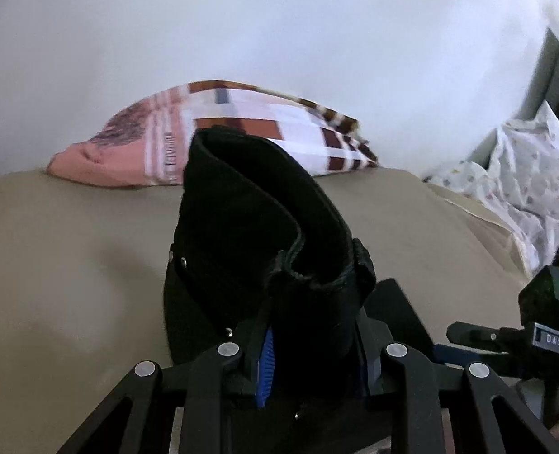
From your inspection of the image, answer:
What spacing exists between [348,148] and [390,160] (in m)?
0.304

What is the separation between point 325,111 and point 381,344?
0.662m

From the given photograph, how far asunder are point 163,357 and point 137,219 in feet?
0.762

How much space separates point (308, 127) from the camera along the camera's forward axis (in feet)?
1.835

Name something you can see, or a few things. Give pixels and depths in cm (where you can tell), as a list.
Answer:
- floral cloth [532, 185]: 69.4 cm
- plaid pillow [249, 105]: 53.0 cm
- bed [52, 280]
- black pants [260, 243]

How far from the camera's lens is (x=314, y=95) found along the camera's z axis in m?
0.635

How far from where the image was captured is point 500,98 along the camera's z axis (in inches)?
28.98

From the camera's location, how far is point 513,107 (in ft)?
2.541

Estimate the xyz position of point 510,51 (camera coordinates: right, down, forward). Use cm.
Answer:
(82.4, -65.7, 59.7)

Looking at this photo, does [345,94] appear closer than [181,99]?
No

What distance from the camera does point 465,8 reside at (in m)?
0.491

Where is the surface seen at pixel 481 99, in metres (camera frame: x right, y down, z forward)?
(0.711, -0.465, 0.726)

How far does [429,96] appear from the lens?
2.274 feet

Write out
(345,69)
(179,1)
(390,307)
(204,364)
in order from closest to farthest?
(204,364) → (390,307) → (179,1) → (345,69)

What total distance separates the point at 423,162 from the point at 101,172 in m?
0.949

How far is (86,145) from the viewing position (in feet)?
1.447

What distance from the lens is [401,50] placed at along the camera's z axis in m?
0.584

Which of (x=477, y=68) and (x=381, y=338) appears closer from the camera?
(x=381, y=338)
